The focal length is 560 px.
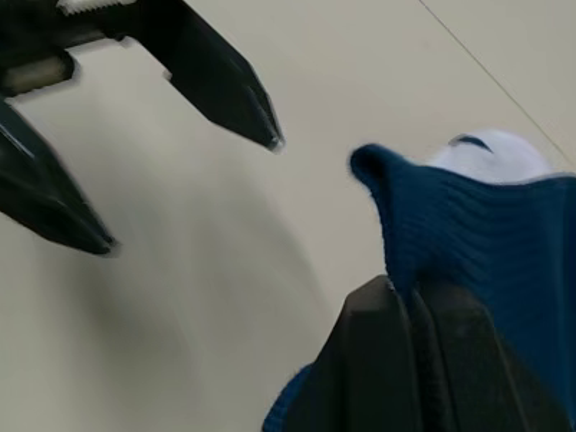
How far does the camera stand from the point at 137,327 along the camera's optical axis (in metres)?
0.24

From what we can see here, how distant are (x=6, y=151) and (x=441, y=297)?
11.3 cm

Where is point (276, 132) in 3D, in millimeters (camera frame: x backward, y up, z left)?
(-200, 29, 4)

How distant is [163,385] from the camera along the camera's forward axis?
21.7 centimetres

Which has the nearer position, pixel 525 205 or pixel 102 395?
pixel 525 205

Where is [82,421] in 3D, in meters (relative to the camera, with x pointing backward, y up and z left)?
(-0.207, -0.073, 0.072)

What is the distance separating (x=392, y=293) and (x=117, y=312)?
0.18 metres

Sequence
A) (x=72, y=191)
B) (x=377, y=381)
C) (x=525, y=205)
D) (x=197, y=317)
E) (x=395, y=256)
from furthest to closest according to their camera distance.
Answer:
(x=197, y=317) → (x=72, y=191) → (x=525, y=205) → (x=395, y=256) → (x=377, y=381)

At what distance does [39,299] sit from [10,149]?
0.12 metres

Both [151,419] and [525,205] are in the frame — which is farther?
[151,419]

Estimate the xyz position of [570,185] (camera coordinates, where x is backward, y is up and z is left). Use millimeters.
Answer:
(-151, 9, -80)

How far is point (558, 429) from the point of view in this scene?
0.06 meters

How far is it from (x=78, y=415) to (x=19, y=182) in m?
0.10

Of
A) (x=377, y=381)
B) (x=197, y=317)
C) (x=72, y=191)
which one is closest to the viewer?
(x=377, y=381)

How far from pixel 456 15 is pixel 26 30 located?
0.39m

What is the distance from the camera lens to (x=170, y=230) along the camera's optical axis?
0.28 metres

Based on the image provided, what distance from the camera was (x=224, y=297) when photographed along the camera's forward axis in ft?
0.81

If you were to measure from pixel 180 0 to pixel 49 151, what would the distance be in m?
0.09

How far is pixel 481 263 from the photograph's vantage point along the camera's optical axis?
0.357 feet

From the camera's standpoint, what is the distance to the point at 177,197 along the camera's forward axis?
293 millimetres

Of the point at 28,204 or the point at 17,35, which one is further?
the point at 17,35

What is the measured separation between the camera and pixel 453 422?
5.8 centimetres

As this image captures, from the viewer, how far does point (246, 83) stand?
200mm
